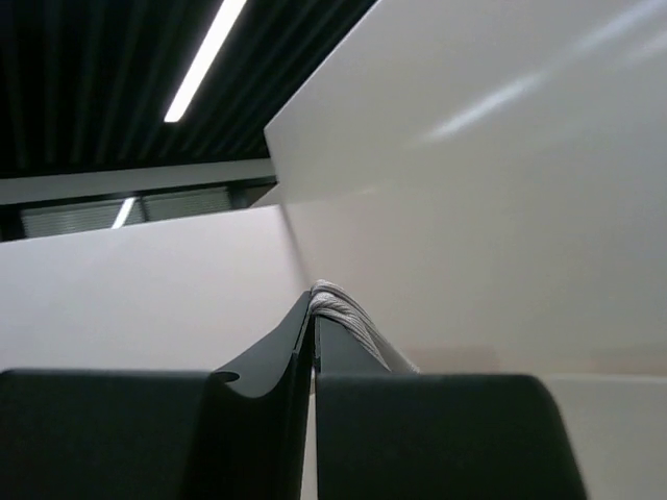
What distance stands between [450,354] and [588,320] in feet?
0.74

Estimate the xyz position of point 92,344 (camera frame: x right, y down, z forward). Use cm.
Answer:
(-45.2, 16.5, 75.7)

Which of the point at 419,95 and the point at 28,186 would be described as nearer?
the point at 419,95

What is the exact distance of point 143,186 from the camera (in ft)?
8.85

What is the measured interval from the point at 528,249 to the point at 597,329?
116 mm

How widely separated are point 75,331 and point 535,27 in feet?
2.80

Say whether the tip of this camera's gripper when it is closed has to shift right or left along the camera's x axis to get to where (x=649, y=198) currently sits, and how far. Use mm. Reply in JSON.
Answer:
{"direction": "right", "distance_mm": 310}

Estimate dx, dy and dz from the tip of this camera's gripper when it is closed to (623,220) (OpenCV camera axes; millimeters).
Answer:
(300, -53, 260)

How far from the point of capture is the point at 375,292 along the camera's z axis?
29.87 inches

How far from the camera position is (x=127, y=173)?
2.67 m

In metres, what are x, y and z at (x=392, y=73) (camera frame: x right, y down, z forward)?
(0.087, -0.273, 0.605)

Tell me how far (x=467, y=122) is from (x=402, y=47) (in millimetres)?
155

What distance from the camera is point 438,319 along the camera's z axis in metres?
0.65

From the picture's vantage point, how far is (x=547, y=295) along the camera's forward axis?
0.49m

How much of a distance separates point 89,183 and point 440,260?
8.665 feet

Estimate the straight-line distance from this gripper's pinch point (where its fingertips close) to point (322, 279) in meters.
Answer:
0.75

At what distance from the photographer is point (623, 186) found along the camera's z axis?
1.321 ft

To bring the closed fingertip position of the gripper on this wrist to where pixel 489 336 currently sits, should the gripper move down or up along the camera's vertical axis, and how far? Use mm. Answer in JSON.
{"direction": "down", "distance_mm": 98}

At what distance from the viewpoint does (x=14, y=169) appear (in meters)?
2.39

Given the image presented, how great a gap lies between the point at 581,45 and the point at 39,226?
9.559ft

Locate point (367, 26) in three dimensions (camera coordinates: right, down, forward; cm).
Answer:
(5.1, -35.2, 62.1)

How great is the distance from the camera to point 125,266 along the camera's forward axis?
804 millimetres

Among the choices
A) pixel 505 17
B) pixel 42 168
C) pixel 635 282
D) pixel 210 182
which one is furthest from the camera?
pixel 210 182

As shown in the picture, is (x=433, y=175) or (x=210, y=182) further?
(x=210, y=182)

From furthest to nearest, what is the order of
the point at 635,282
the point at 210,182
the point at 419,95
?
the point at 210,182
the point at 419,95
the point at 635,282

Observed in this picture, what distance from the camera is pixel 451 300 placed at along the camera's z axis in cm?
61.7

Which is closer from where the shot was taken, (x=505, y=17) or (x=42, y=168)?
(x=505, y=17)
